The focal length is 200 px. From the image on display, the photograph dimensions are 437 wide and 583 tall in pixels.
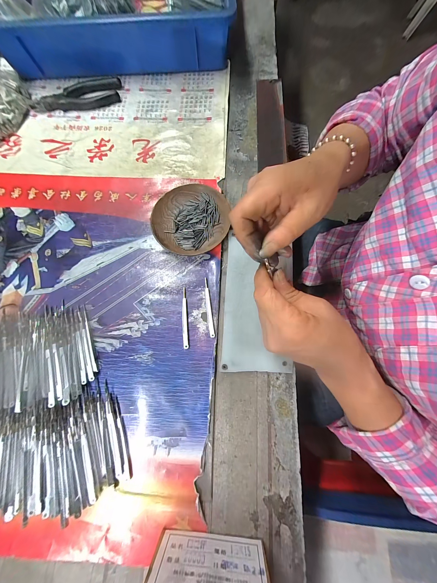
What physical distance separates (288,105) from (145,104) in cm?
123.3

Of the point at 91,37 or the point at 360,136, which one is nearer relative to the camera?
the point at 360,136

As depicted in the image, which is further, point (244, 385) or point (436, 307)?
point (244, 385)

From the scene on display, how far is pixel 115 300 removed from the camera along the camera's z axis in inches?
11.35

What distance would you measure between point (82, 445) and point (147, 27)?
2.067ft

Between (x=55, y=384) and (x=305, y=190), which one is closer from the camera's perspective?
(x=305, y=190)

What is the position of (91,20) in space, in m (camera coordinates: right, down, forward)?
(-0.198, -0.422, 0.308)

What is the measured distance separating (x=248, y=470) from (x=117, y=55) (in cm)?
73.3

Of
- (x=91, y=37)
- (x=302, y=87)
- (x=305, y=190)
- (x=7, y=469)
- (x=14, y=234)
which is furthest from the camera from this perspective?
(x=302, y=87)

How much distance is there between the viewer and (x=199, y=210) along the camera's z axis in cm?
30.9

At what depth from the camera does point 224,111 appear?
35.9cm

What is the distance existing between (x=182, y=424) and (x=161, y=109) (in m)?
0.52

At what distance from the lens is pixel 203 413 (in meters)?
0.25

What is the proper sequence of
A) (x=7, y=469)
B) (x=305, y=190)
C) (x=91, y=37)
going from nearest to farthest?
1. (x=305, y=190)
2. (x=7, y=469)
3. (x=91, y=37)

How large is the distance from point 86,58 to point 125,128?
0.18 metres

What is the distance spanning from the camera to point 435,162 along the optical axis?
0.586 ft

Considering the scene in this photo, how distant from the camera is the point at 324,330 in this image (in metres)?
0.17

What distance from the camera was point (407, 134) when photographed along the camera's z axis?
0.23 meters

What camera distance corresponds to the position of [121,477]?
23.3 centimetres

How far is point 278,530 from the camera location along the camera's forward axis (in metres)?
0.22

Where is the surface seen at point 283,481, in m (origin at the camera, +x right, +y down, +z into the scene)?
(0.076, 0.224, 0.233)

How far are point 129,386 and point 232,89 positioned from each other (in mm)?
537

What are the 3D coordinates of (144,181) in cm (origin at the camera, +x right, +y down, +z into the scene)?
(-12.4, -18.5, 33.2)
